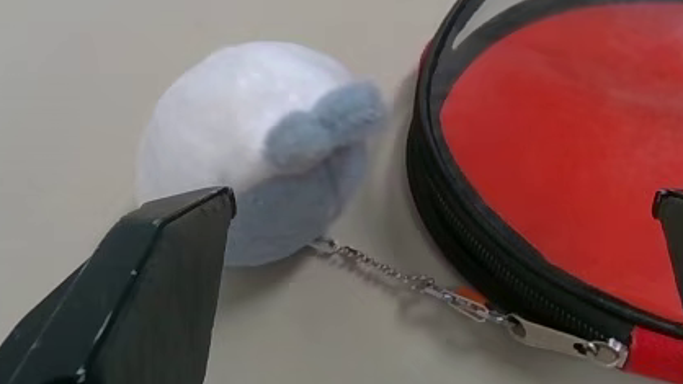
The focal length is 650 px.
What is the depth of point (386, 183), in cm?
23.1
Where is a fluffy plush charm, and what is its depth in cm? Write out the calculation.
Location: (268, 120)
Opposite edges: (170, 87), (346, 204)
Span in pixels = √((346 − 170)² + (204 − 87)²) = 211 px
Physical span ≈ 6.9 cm
Distance = focal length × physical span ÷ span in pixels = 650 × 6.9 ÷ 211 = 21.3 cm
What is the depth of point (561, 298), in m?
0.176
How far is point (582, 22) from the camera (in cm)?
23.6
